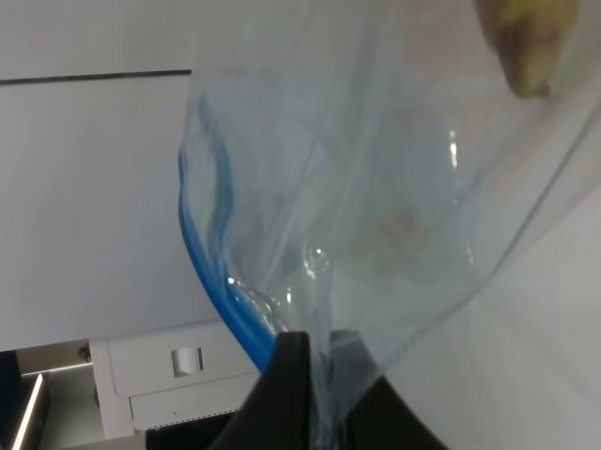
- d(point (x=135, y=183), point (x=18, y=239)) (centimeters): 11.4
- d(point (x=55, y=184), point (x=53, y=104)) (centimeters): 6.8
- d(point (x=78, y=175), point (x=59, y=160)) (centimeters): 1.9
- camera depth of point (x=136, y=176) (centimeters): 50.6
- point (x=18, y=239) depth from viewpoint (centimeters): 50.8
